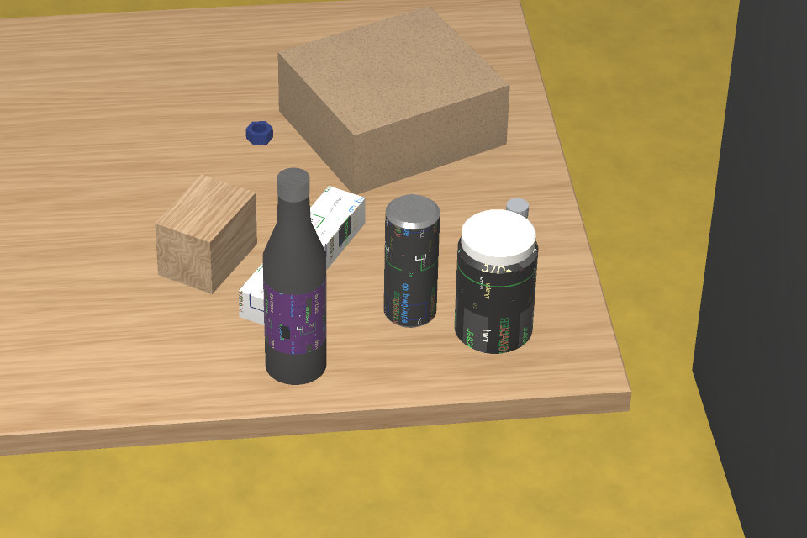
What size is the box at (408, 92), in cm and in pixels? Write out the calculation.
True size ≈ 22.3 cm
Edges: (296, 130), (489, 65)
Apparent size = √((489 − 296)² + (130 − 65)²) = 204 px
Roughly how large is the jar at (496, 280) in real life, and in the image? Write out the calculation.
True size ≈ 14.3 cm
Edges: (493, 353), (499, 210)
Apparent size = √((499 − 493)² + (353 − 210)²) = 143 px
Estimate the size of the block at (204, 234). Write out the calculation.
True size ≈ 12.1 cm
Edges: (166, 278), (245, 189)
Apparent size = √((245 − 166)² + (278 − 189)²) = 119 px
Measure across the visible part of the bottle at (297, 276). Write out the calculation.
True size ≈ 5.8 cm
Edges: (263, 276), (325, 276)
Apparent size = 325 − 263 = 62 px
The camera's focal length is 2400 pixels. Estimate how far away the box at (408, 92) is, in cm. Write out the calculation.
Depth = focal length × true size ÷ apparent size = 2400 × 22.3 ÷ 204 = 262.4 cm
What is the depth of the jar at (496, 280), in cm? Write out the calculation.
Depth = focal length × true size ÷ apparent size = 2400 × 14.3 ÷ 143 = 240.0 cm
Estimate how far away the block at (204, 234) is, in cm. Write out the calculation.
Depth = focal length × true size ÷ apparent size = 2400 × 12.1 ÷ 119 = 244.0 cm
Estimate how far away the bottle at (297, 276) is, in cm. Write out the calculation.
Depth = focal length × true size ÷ apparent size = 2400 × 5.8 ÷ 62 = 224.5 cm
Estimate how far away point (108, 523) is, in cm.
307.5
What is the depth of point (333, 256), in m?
2.467
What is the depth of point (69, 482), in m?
3.131
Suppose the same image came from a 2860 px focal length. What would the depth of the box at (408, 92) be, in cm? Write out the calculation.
Depth = focal length × true size ÷ apparent size = 2860 × 22.3 ÷ 204 = 312.6 cm
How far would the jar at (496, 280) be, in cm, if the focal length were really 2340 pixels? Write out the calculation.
Depth = focal length × true size ÷ apparent size = 2340 × 14.3 ÷ 143 = 234.0 cm
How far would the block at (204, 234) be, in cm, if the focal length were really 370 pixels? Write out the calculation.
Depth = focal length × true size ÷ apparent size = 370 × 12.1 ÷ 119 = 37.6 cm
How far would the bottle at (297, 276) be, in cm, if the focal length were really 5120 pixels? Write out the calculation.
Depth = focal length × true size ÷ apparent size = 5120 × 5.8 ÷ 62 = 479.0 cm
